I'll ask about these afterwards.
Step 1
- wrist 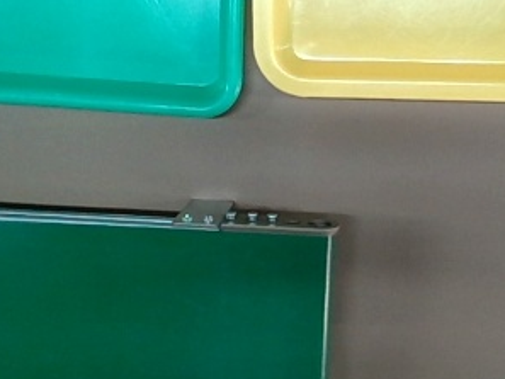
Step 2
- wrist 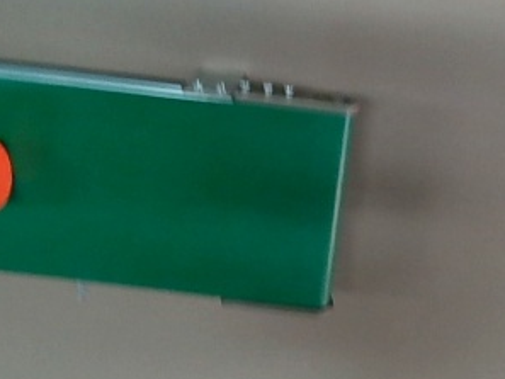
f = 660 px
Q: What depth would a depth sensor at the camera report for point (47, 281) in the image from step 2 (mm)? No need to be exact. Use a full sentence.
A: In camera coordinates, point (47, 281) in the image from step 2 has a depth of 590 millimeters.
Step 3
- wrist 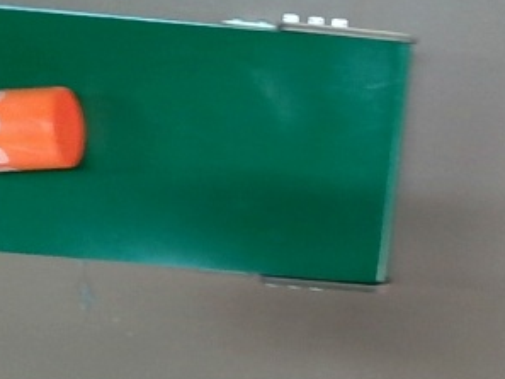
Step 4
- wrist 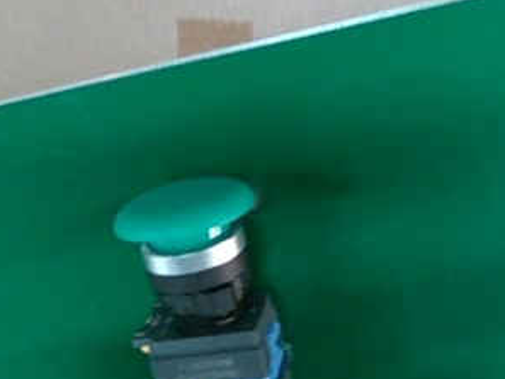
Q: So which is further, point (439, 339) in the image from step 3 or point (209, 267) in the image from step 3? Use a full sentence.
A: Of point (439, 339) in the image from step 3 and point (209, 267) in the image from step 3, the one with the larger depth is point (439, 339) in the image from step 3.
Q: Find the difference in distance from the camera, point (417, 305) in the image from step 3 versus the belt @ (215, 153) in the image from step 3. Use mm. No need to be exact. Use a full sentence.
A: Measured from the camera, point (417, 305) in the image from step 3 sits behind the belt @ (215, 153) in the image from step 3 by 74 millimeters.
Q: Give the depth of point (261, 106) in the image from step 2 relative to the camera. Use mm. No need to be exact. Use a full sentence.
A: Point (261, 106) in the image from step 2 appears at a camera distance of 432 millimeters.
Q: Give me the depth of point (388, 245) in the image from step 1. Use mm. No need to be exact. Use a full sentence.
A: The scene depth at point (388, 245) in the image from step 1 is 513 millimeters.
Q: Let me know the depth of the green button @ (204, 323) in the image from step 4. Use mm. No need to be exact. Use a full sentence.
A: Relative to the camera, the green button @ (204, 323) in the image from step 4 sits at a depth of 184 millimeters.
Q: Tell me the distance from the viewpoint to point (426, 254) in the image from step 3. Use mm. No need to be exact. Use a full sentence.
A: From the lens, point (426, 254) in the image from step 3 is about 467 millimeters away.
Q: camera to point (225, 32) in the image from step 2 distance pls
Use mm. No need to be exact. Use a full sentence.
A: Point (225, 32) in the image from step 2 sits 485 millimeters from the camera.
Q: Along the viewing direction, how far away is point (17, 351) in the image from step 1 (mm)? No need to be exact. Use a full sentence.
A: The distance from the camera to point (17, 351) in the image from step 1 is 507 millimeters.
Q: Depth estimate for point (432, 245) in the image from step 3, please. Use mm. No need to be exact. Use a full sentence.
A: Point (432, 245) in the image from step 3 appears at a camera distance of 465 millimeters.
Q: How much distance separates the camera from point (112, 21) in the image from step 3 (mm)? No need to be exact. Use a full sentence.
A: From where the picture was taken, point (112, 21) in the image from step 3 is about 393 millimeters away.
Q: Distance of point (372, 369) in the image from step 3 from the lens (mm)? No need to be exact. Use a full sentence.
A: The camera sees point (372, 369) in the image from step 3 at a depth of 491 millimeters.
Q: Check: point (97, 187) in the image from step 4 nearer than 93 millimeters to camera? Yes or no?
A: No.
